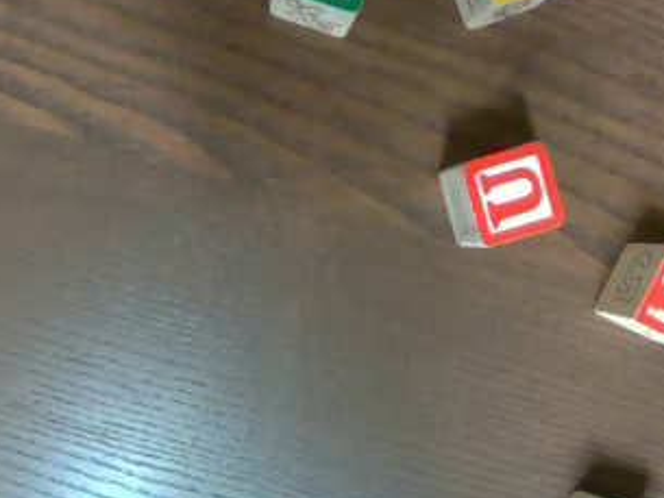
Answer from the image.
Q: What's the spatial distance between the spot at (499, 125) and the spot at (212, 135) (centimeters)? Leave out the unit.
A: 10.9
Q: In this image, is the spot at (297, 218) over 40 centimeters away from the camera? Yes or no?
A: no
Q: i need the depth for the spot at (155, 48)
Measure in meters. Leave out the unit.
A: 0.263
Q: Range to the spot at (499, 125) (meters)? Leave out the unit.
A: 0.280
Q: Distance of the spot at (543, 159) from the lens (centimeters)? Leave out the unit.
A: 25.0
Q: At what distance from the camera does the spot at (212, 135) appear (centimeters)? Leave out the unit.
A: 26.6
